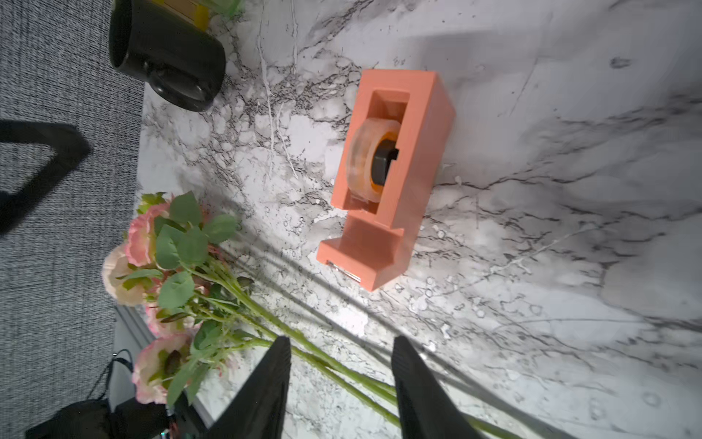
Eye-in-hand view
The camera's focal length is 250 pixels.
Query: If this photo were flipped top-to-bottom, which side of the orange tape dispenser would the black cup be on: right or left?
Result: Left
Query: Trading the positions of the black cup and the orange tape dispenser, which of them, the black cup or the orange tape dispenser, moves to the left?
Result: The orange tape dispenser
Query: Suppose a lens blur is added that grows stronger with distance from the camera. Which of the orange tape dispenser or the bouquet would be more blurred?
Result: The bouquet
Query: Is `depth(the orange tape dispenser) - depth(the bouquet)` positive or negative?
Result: Negative
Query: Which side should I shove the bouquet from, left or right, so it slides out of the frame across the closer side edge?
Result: Right
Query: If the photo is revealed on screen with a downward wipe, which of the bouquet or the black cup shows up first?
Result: The black cup
